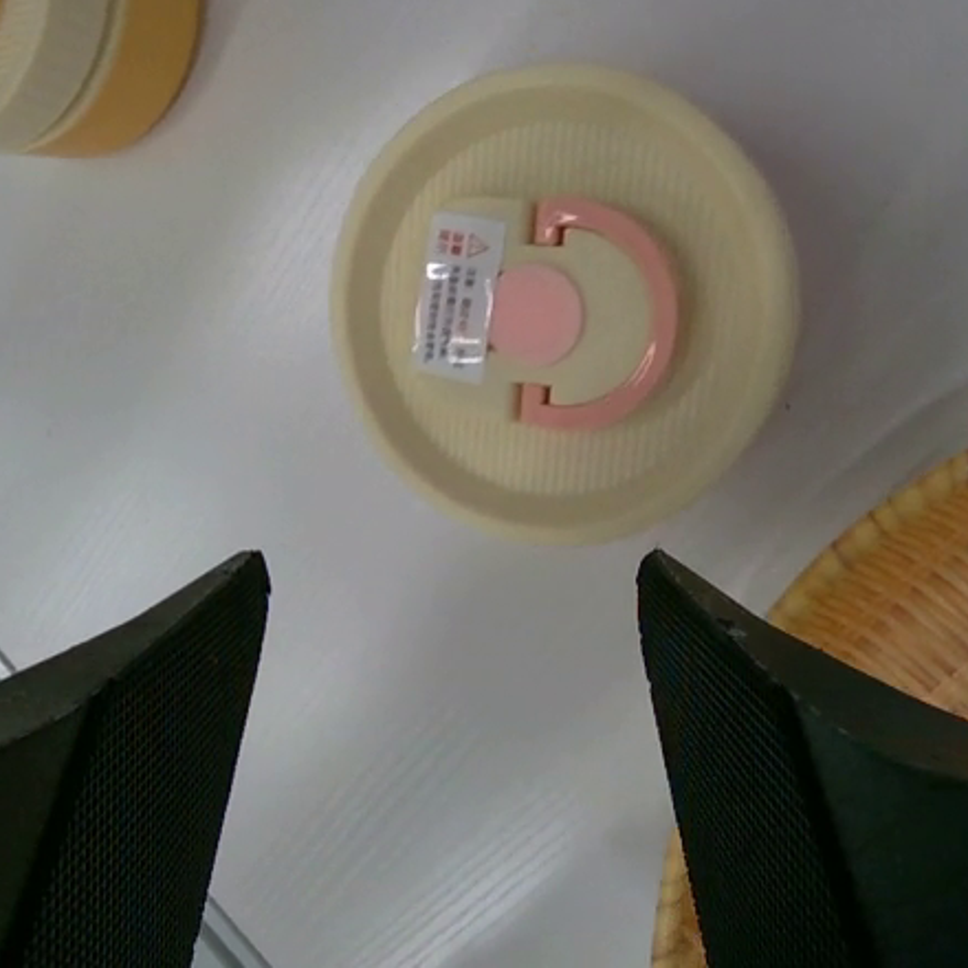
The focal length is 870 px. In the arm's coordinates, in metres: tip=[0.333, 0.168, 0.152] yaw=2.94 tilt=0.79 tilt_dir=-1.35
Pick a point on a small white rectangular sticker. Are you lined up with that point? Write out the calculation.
Small white rectangular sticker: pixel (465, 243)
Where the gripper would land if lowered straight down: (561, 485)
Error right in the picture ~ -0.024 m
Error up in the picture ~ 0.058 m
Picture right, in the arm's axes = (cos(yaw), sin(yaw)) = (cos(2.94), sin(2.94)) = (-0.980, 0.200)
Picture up, in the arm's axes = (-sin(yaw), cos(yaw)) = (-0.200, -0.980)
Move = error right * picture right + error up * picture up = -0.024 * (-0.980, 0.200) + 0.058 * (-0.200, -0.980) = (0.012, -0.062) m
New position = tip + move = (0.333, 0.168) + (0.012, -0.062) = (0.345, 0.106) m
Length of the move = sqrt(0.012**2 + (-0.062)**2) = 0.063 m
Lined up (within 0.02 m)? 0.063 >= 0.02, so no
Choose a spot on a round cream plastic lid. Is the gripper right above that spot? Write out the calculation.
Round cream plastic lid: pixel (529, 141)
Where the gripper would land if lowered straight down: (561, 485)
Error right in the picture ~ -0.010 m
Error up in the picture ~ 0.082 m
Picture right, in the arm's axes = (cos(yaw), sin(yaw)) = (cos(2.94), sin(2.94)) = (-0.980, 0.200)
Picture up, in the arm's axes = (-sin(yaw), cos(yaw)) = (-0.200, -0.980)
Move = error right * picture right + error up * picture up = -0.010 * (-0.980, 0.200) + 0.082 * (-0.200, -0.980) = (-0.007, -0.082) m
New position = tip + move = (0.333, 0.168) + (-0.007, -0.082) = (0.326, 0.086) m
Length of the move = sqrt((-0.007)**2 + (-0.082)**2) = 0.082 m
Lined up (within 0.02 m)? 0.082 >= 0.02, so no
